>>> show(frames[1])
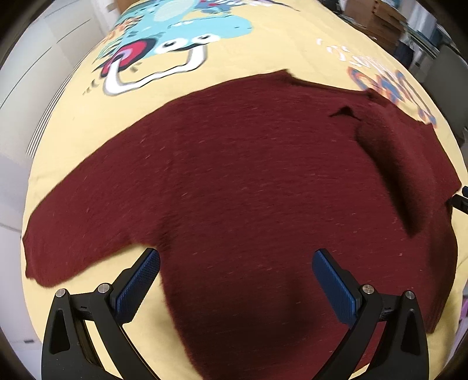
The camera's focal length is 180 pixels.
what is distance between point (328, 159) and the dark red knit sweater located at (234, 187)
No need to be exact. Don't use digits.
eleven centimetres

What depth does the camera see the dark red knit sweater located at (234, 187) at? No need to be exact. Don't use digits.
seventeen centimetres

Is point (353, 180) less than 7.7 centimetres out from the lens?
no

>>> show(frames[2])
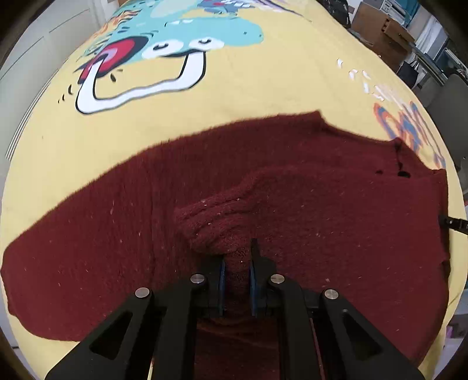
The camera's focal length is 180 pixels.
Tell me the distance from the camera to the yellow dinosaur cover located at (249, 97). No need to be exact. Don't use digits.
nineteen centimetres

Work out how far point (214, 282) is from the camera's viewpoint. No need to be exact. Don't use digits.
eight centimetres

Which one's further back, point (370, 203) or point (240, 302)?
point (370, 203)

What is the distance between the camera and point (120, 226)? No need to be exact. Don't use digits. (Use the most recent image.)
eleven centimetres

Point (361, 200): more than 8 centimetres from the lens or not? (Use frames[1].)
yes

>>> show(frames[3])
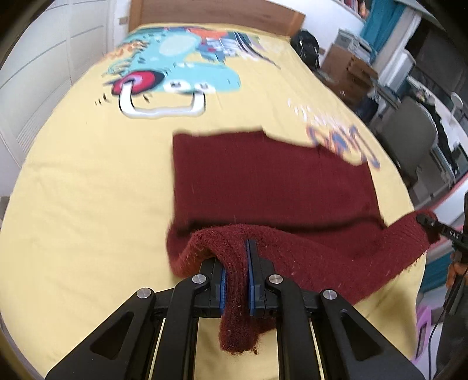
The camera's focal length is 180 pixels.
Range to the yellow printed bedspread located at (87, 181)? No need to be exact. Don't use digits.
twenty-seven centimetres

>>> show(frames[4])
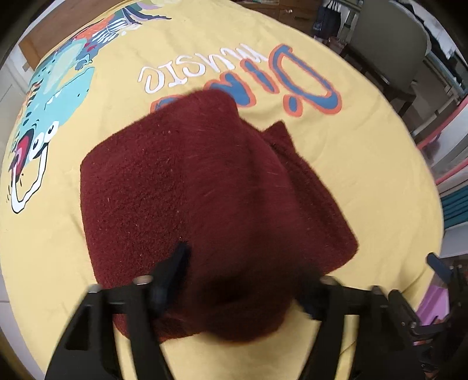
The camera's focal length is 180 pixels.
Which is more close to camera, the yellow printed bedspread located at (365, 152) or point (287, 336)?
point (287, 336)

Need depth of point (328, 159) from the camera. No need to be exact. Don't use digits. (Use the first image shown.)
eighteen centimetres

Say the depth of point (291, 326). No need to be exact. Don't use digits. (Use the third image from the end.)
five centimetres

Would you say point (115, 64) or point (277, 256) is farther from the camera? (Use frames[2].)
point (115, 64)

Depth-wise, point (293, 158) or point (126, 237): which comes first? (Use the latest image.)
point (126, 237)

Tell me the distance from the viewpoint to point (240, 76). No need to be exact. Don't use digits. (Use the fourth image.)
twenty-seven centimetres

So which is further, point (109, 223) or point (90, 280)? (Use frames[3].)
point (109, 223)

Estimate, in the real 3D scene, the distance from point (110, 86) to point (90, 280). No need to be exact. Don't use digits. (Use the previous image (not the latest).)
sixty-four centimetres

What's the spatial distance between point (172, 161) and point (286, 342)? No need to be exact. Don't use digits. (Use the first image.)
twenty-two centimetres

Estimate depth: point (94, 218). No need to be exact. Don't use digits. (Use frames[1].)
seventeen centimetres

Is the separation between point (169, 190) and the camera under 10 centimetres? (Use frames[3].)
no

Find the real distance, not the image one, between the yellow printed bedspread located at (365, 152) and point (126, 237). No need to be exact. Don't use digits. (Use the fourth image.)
thirty-four centimetres

